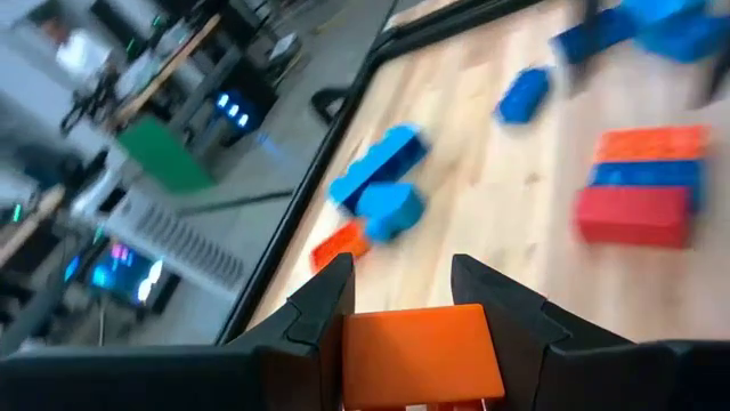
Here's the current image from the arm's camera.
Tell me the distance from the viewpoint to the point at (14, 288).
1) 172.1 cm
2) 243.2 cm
2
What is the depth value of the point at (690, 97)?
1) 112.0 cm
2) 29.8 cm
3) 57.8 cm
2
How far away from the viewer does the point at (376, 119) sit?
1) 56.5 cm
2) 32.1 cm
1
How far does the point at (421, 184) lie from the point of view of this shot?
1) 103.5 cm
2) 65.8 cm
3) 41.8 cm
3
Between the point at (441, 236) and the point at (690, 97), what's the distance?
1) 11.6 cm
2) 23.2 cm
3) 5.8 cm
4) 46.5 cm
2
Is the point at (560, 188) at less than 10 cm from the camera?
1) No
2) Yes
1
